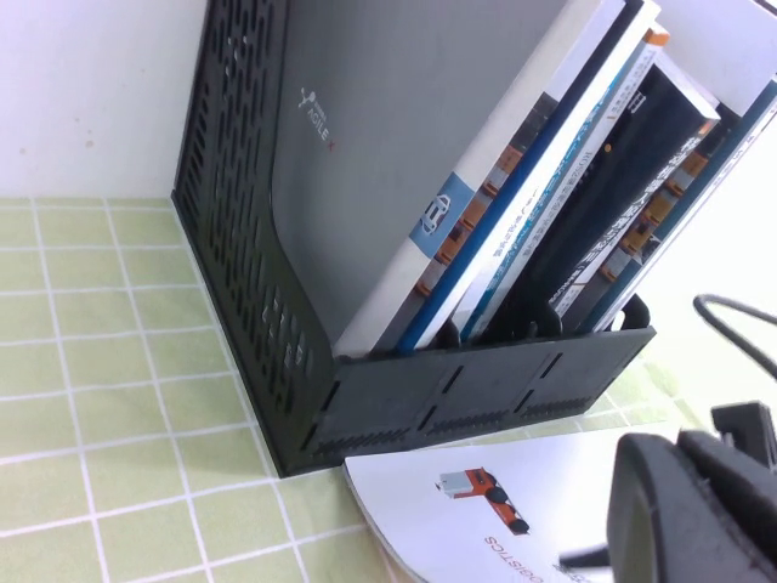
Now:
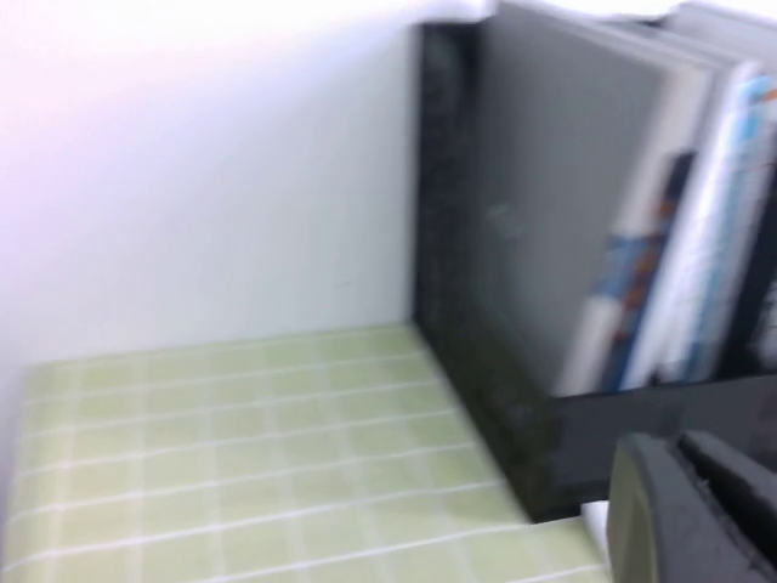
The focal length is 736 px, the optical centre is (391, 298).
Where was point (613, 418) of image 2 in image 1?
[399, 380]
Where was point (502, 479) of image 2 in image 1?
[257, 420]
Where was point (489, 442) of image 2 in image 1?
[252, 374]
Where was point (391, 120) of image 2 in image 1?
out of view
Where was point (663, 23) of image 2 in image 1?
out of view
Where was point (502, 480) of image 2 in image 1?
[257, 422]
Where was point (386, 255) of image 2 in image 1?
[150, 116]
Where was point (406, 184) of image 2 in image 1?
[186, 28]
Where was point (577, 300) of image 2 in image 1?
[382, 240]
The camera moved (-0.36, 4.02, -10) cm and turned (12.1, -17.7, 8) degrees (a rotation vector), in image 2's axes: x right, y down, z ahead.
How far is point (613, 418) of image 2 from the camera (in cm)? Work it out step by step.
In image 1: (399, 380)
Lens distortion: small
Without the rotation = (399, 380) rotated by (-12.1, 17.7, -8) degrees = (666, 535)
Parallax in y = 535 − 418 = 117 px
Pixels from centre = 535 − 298 = 237 px
Depth = (focal length × move down − pixels from centre × move ahead) ÷ parallax = (736 × 4.02 − 237 × (-10)) ÷ 117 = (2958.72 − (-2370)) ÷ 117 = 5328.72 ÷ 117 = 45.5 cm
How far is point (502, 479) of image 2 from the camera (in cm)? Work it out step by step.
In image 1: (257, 420)
Lens distortion: small
Without the rotation = (257, 420) rotated by (-12.1, 17.7, -8) degrees = (516, 590)
Parallax in y = 590 − 479 = 111 px
Pixels from centre = 590 − 298 = 292 px
Depth = (focal length × move down − pixels from centre × move ahead) ÷ parallax = (736 × 4.02 − 292 × (-10)) ÷ 111 = (2958.72 − (-2920)) ÷ 111 = 5878.72 ÷ 111 = 53.0 cm
